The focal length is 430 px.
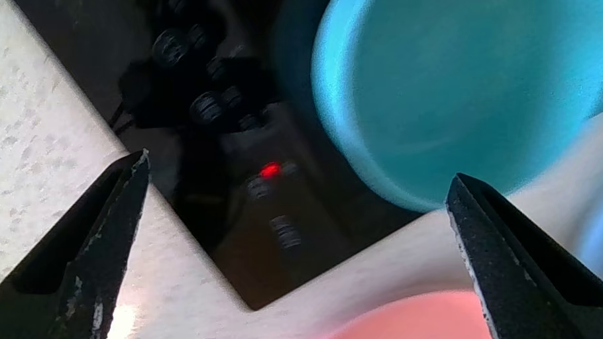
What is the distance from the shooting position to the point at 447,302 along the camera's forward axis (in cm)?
27.4

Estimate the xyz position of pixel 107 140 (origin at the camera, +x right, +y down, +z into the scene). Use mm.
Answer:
(-88, -13, 190)

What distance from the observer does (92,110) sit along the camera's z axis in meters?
0.183

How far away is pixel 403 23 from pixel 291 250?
0.407ft

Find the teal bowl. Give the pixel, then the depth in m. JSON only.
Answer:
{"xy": [471, 69], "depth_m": 0.209}

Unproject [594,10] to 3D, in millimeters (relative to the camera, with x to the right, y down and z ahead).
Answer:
(115, -62, 185)

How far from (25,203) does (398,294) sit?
0.215 metres

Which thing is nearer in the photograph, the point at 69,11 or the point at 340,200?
the point at 69,11

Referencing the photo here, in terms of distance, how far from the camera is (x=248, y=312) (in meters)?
0.241

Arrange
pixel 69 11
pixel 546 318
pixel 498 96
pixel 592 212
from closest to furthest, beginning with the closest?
pixel 546 318 → pixel 69 11 → pixel 498 96 → pixel 592 212

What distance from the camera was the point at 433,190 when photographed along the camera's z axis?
201 mm

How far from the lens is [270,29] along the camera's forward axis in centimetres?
19.0

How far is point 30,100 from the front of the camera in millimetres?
176

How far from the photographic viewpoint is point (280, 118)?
8.10 inches

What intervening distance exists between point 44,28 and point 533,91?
21.1cm

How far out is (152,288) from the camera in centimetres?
22.4

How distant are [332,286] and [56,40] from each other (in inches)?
7.41
